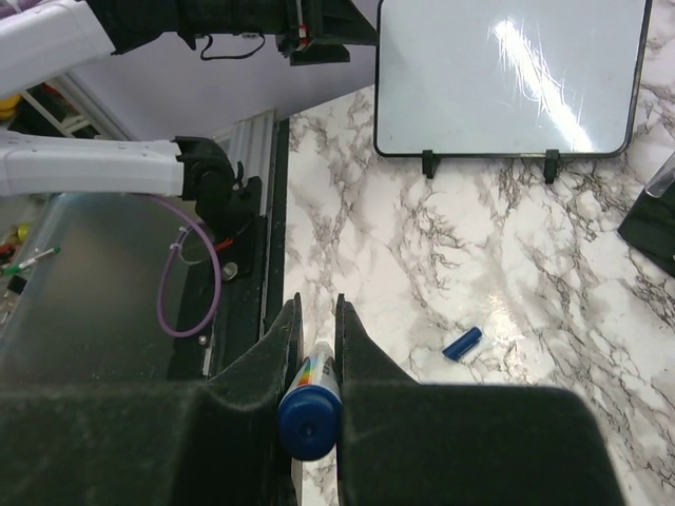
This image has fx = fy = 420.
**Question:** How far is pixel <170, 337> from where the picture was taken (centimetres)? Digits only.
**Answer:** 55.3

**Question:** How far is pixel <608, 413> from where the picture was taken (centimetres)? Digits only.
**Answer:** 33.1

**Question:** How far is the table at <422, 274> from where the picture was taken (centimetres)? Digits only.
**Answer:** 47.1

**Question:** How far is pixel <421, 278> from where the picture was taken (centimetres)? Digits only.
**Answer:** 46.8

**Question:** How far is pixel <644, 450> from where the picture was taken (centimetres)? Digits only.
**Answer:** 31.0

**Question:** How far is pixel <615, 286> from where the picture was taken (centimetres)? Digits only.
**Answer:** 38.6

